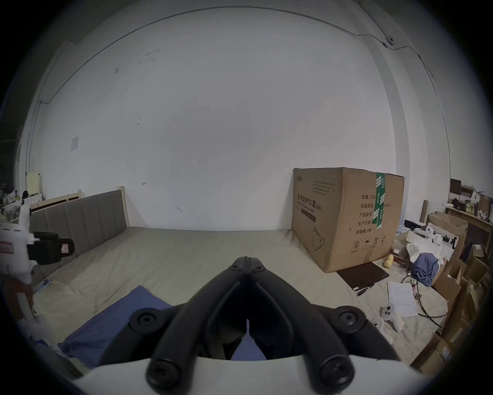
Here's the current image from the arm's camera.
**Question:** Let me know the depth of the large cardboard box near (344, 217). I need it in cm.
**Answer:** 53.3 cm.

